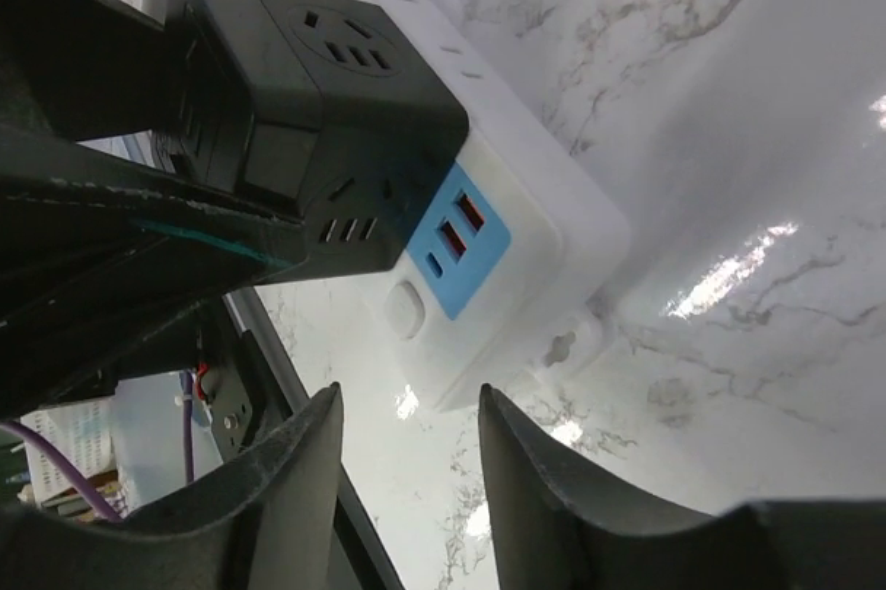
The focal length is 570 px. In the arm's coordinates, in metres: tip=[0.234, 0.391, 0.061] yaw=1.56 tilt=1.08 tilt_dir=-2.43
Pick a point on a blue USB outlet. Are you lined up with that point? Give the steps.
Blue USB outlet: at (459, 241)
Spot straight below the gripper: (467, 388)
Offset right in the image ≈ -0.003 m
Offset up in the image ≈ 0.042 m
Image right, in the arm's axes = (cos(yaw), sin(yaw)) = (cos(1.56), sin(1.56)) = (0.011, 1.000)
Image up, in the arm's axes = (-sin(yaw), cos(yaw)) = (-1.000, 0.011)
Move = offset right · image right + offset up · image up = -0.003 · (0.011, 1.000) + 0.042 · (-1.000, 0.011) = (-0.042, -0.003) m
New position = tip + move = (0.234, 0.391) + (-0.042, -0.003) = (0.192, 0.388) m
Distance to move = √((-0.042)² + (-0.003)²) = 0.042 m
Lined up (within 0.02 m)? 0.042 ≥ 0.02, so no
